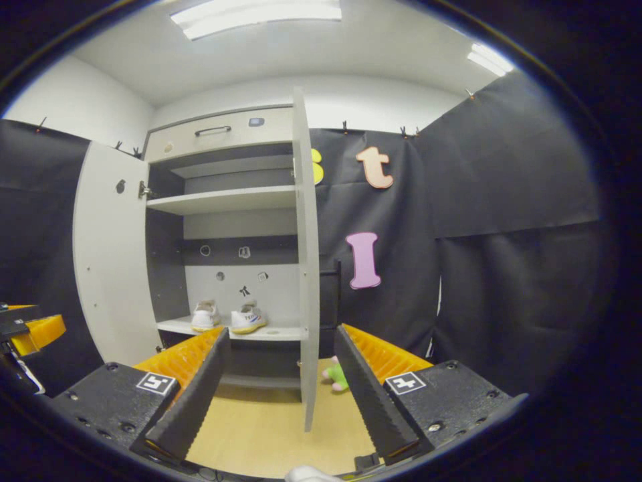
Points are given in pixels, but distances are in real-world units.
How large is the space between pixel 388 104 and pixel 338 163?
0.83 m

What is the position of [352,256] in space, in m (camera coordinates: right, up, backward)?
(0.161, -0.090, -1.091)

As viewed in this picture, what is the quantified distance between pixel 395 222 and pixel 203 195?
940mm

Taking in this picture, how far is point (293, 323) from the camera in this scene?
0.70 m

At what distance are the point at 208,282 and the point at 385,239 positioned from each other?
87.8 cm

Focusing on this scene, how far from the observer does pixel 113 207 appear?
0.34 m

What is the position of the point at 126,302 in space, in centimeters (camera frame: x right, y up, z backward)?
(-49.5, -18.5, -36.0)

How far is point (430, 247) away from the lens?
1087 millimetres

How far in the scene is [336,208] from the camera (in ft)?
3.66

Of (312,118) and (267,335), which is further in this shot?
(312,118)

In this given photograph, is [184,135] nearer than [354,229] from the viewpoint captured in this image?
Yes

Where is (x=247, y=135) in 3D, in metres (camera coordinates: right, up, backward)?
(-0.198, 0.355, -0.532)

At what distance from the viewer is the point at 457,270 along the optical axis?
0.91 m

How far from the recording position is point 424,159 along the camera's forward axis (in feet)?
3.57

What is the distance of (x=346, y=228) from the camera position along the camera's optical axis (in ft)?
3.64

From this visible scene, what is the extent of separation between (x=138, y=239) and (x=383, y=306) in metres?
1.13

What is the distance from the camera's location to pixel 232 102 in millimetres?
1309

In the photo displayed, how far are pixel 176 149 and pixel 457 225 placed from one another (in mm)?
1211

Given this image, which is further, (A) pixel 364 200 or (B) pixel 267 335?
(A) pixel 364 200

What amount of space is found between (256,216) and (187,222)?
302mm

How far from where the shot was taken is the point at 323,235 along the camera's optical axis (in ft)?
3.61
